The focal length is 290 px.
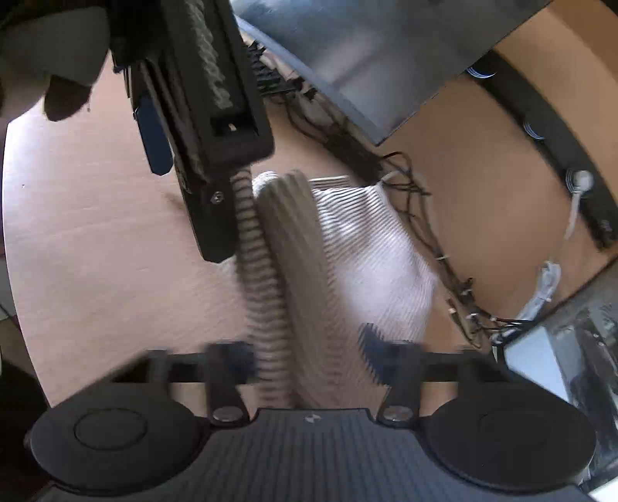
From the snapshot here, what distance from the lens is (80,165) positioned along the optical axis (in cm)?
14.4

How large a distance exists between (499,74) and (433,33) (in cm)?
21.0

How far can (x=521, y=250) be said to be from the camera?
42.1cm

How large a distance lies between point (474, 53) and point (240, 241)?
13.46 inches

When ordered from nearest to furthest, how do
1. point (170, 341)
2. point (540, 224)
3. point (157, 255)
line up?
1. point (170, 341)
2. point (157, 255)
3. point (540, 224)

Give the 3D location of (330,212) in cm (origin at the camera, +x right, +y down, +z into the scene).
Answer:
(1.4, -4.4, 24.6)

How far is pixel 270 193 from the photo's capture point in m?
0.115

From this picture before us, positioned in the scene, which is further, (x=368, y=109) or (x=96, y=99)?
(x=368, y=109)

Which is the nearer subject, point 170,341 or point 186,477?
point 186,477

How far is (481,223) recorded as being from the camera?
449 millimetres

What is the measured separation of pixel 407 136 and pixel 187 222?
0.437m

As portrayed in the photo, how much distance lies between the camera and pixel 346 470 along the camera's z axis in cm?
4.1

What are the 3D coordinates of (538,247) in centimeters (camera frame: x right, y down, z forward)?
(40.2, -2.8, 40.3)

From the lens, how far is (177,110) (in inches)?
2.66

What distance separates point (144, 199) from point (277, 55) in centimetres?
30.9

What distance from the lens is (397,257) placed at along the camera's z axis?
0.273 meters

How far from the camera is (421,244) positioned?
0.473 metres

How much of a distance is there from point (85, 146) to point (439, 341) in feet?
1.358

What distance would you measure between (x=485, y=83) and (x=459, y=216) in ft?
0.833

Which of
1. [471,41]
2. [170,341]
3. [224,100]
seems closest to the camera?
[224,100]

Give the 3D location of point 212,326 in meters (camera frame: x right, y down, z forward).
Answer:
(-0.058, 0.036, 0.155)

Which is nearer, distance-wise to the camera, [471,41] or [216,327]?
[216,327]

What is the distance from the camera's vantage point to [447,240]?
0.487 m
